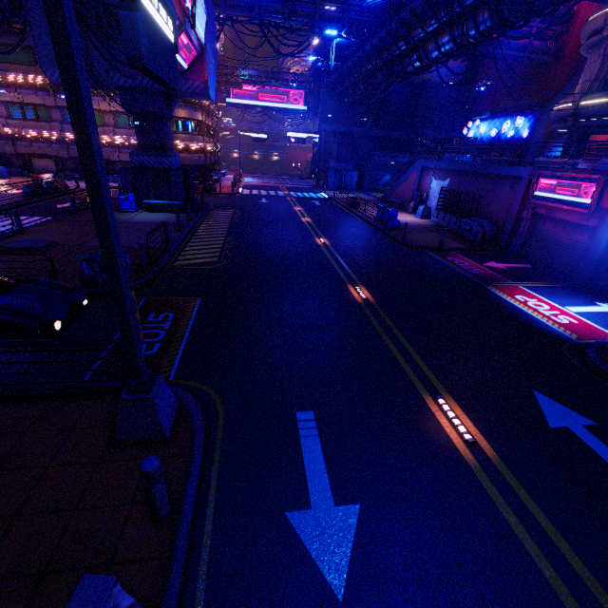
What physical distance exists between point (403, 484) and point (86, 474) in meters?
4.88

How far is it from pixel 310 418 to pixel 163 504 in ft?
9.46

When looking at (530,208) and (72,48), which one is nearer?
(72,48)

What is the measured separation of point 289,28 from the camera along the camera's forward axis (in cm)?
2659

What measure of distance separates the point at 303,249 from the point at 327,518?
1357 centimetres

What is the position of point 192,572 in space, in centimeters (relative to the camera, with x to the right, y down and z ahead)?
(-137, 330, 374)

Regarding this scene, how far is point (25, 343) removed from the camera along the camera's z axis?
5.23 m

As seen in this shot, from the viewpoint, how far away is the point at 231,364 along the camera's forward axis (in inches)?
290

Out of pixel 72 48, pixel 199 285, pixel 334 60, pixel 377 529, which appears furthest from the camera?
pixel 334 60

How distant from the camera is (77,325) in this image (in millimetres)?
8414

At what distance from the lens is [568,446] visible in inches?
231

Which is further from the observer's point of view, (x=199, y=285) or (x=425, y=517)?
(x=199, y=285)

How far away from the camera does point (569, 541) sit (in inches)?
171

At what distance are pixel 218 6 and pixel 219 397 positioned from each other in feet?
104

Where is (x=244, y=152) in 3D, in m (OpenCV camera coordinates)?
(-15.11, -38.57, 77.38)

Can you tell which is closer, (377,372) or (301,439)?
(301,439)

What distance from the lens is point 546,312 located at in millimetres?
11391

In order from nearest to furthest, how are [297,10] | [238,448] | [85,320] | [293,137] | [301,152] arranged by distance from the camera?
[238,448]
[85,320]
[297,10]
[293,137]
[301,152]

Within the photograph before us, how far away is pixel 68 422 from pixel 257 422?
10.8 ft

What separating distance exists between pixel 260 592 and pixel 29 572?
2.65 m

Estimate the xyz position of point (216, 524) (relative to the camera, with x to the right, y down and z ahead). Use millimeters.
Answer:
(-1222, 3071, 4227)

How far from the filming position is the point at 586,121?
63.1 ft

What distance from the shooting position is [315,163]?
62406 millimetres
